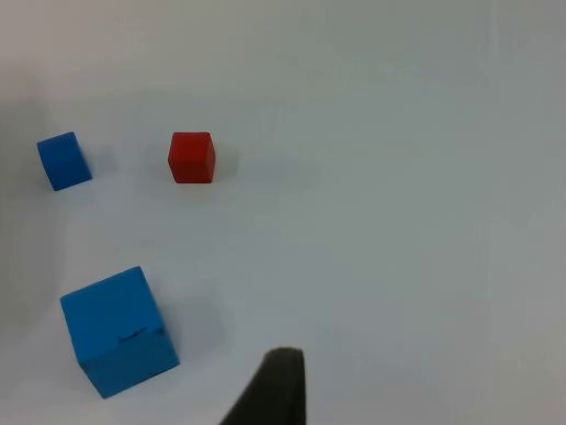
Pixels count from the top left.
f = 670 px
From this photo, how wide is the red cube at column 190, row 156 in cm? -> 3.6
What would you say the width of the small blue cube at column 63, row 160 is in cm? -> 3.1
Please report the distance between the lens and the big blue cube at column 119, row 331. Answer in cm. -> 38.5
What's the depth to the red cube at column 190, row 156 in cm? -> 50.3
